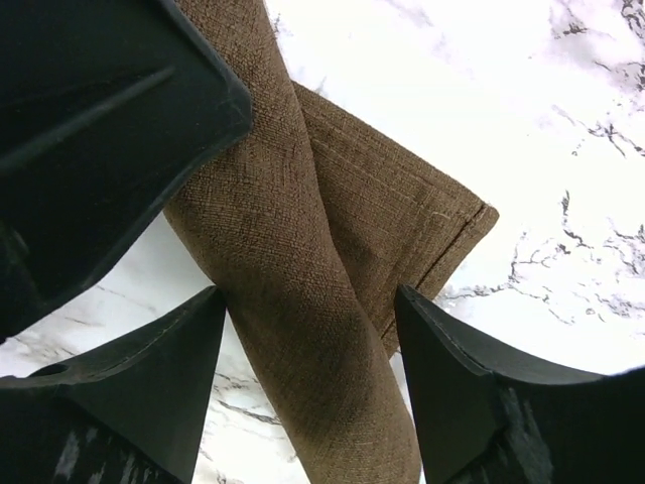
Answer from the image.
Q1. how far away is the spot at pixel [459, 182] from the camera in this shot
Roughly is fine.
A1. 15 cm

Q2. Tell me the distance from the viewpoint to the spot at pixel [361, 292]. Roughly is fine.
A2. 17 cm

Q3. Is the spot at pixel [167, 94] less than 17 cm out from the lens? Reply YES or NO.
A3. YES

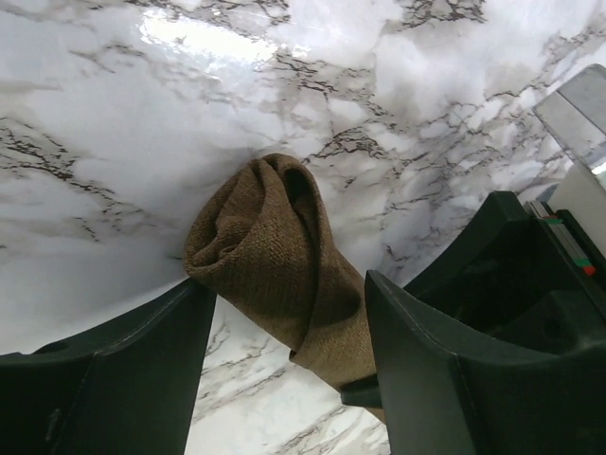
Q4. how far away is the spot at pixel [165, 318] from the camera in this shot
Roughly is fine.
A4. 10 cm

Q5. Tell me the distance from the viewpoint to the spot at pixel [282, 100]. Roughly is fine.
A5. 15 cm

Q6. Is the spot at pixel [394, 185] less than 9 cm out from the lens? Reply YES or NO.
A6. NO

